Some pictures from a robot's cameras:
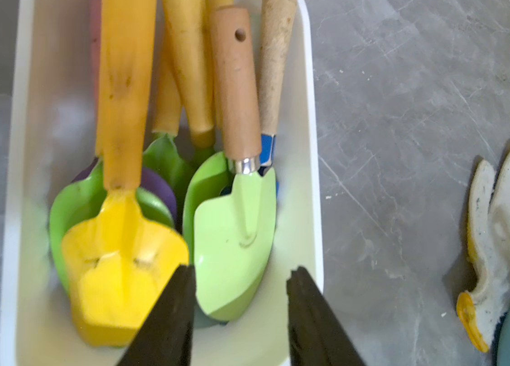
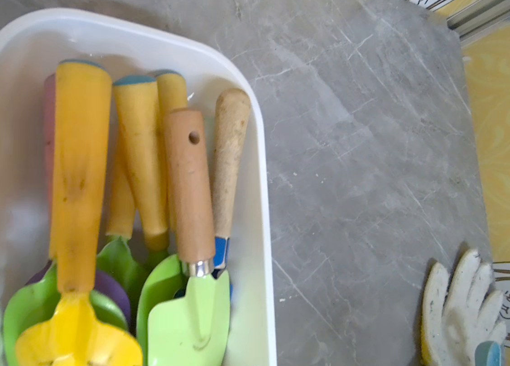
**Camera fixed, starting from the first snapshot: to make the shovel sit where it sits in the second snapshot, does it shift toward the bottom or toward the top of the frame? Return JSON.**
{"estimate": "toward the bottom"}

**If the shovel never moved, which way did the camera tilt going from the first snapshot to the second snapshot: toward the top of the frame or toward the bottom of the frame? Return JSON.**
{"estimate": "toward the top of the frame"}

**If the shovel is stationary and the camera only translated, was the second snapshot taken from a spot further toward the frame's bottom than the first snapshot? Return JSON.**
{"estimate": "no"}

